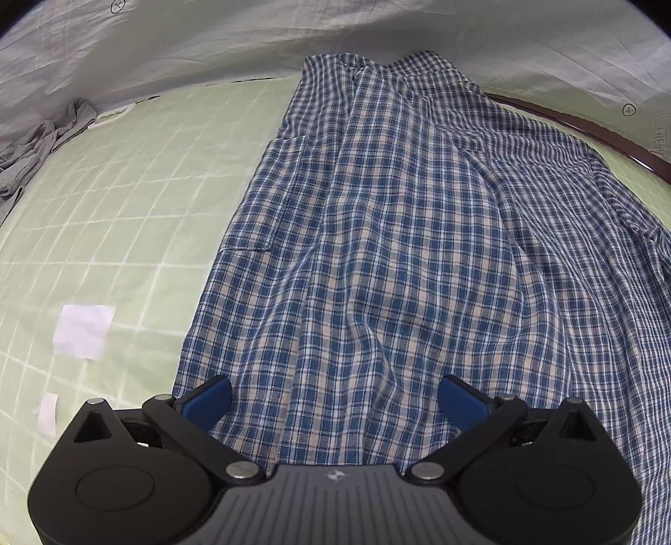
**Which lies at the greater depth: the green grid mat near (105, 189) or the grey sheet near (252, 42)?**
The grey sheet

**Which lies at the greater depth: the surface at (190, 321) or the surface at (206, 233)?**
The surface at (206, 233)

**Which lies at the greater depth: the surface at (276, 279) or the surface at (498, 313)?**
The surface at (276, 279)

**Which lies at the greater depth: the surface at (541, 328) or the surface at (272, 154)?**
The surface at (272, 154)

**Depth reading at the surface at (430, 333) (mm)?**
About 138 mm

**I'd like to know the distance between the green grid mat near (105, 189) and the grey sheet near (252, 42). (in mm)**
About 263 mm

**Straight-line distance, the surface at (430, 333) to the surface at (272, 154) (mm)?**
About 171 mm

